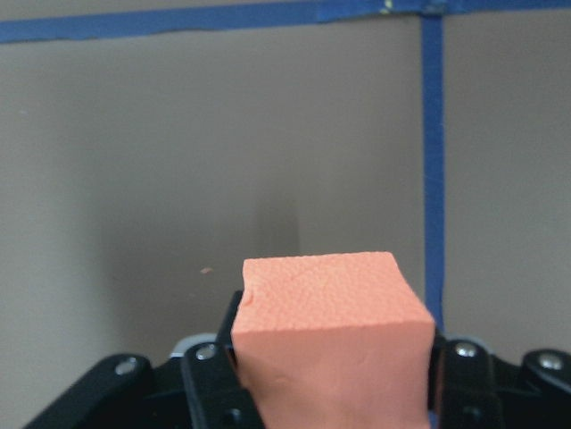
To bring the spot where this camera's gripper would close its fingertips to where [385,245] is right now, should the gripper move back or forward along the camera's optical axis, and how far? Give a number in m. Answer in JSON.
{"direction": "forward", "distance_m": 0.029}

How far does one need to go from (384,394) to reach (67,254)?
147 millimetres

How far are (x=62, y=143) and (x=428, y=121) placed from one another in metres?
0.154

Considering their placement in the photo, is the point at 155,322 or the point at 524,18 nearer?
the point at 524,18

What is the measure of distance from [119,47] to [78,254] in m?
0.090

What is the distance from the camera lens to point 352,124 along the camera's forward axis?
0.176 meters

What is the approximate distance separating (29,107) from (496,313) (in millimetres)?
224

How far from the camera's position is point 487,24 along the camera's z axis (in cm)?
16.8

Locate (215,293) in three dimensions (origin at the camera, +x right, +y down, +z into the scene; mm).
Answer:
(-35, 37, 190)

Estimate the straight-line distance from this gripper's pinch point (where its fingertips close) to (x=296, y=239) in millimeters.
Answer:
39

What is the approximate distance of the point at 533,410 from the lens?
92 millimetres

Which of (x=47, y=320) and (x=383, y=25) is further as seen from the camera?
(x=47, y=320)

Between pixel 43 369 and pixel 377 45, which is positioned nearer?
pixel 377 45

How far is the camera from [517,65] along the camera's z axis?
0.565ft

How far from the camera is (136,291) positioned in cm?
18.9

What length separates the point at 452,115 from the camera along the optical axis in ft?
0.579

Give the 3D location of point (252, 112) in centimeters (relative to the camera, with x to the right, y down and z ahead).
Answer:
(-1.7, -4.2, 17.3)

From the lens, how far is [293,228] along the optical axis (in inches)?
7.26

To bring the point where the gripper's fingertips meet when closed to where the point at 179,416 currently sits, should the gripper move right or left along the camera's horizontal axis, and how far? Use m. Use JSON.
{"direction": "left", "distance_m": 0.039}

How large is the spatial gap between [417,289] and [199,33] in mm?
145

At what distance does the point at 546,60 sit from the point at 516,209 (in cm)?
6.3

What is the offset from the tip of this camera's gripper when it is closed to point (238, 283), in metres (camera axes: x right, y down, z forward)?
(-0.036, -0.007, 0.030)

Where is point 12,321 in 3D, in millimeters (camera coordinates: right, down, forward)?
(-128, 49, 190)

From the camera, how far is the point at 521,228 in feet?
0.616

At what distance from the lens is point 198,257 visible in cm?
18.6
